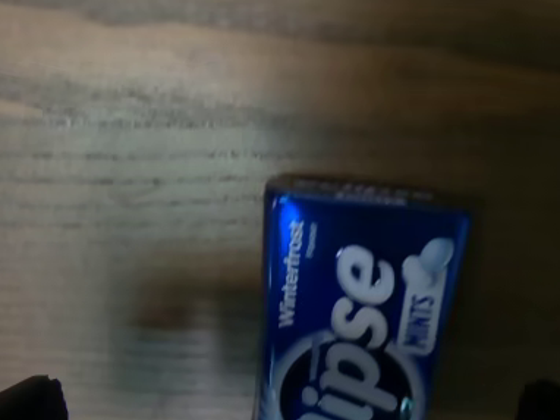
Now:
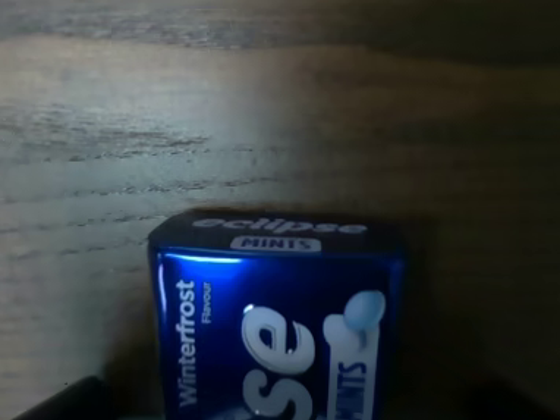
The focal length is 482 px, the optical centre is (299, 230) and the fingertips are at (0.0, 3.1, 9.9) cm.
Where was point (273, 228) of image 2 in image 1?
[361, 189]
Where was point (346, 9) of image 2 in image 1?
[430, 17]
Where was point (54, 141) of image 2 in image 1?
[176, 110]
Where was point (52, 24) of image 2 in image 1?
[187, 13]
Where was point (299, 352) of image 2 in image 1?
[381, 285]
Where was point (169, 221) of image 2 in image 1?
[272, 180]
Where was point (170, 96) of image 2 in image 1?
[278, 78]
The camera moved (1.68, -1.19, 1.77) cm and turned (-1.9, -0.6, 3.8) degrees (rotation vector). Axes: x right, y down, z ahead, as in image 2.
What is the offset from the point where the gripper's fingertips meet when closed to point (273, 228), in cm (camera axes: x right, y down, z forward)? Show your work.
Same point in image 1: (361, 189)
Lens distortion: small
Without the rotation = (361, 189) rotated by (1.9, 0.6, -3.8) degrees = (363, 169)
Parallax in x = 363 - 273 = 90 px
Pixels from centre = 363 - 299 = 64 px
Depth = (focal length × move right - pixels from centre × move ahead) / parallax = (482 × 1.68 - 64 × 1.77) / 90 = (809.76 - 113.28) / 90 = 696.48 / 90 = 7.7 cm
Right of the camera = (x - centre x) × depth / focal length = (273 - 299) × 7.7 / 482 = -0.4 cm
Down from the camera = (y - centre y) × depth / focal length = (228 - 230) × 7.7 / 482 = 0.0 cm
Offset = (right, down, depth) - fingertips = (-0.4, 0.0, 7.7) - (0.0, 3.1, 9.9) = (-0.4, -3.1, -2.2) cm
Would closing now pinch that exact spot? no
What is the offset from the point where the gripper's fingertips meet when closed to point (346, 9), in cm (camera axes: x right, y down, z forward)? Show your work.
Same point in image 1: (430, 17)
Lens distortion: small
Without the rotation = (430, 17) rotated by (1.9, 0.6, -3.8) degrees = (422, -12)
Parallax in x = 422 - 346 = 76 px
Pixels from centre = 422 - 299 = 123 px
Depth = (focal length × move right - pixels from centre × move ahead) / parallax = (482 × 1.68 - 123 × 1.77) / 76 = (809.76 - 217.71) / 76 = 592.05 / 76 = 7.8 cm
Right of the camera = (x - centre x) × depth / focal length = (346 - 299) × 7.8 / 482 = 0.8 cm
Down from the camera = (y - centre y) × depth / focal length = (9 - 230) × 7.8 / 482 = -3.6 cm
Offset = (right, down, depth) - fingertips = (0.8, -3.6, 7.8) - (0.0, 3.1, 9.9) = (0.8, -6.7, -2.1) cm
Would closing now pinch that exact spot? no
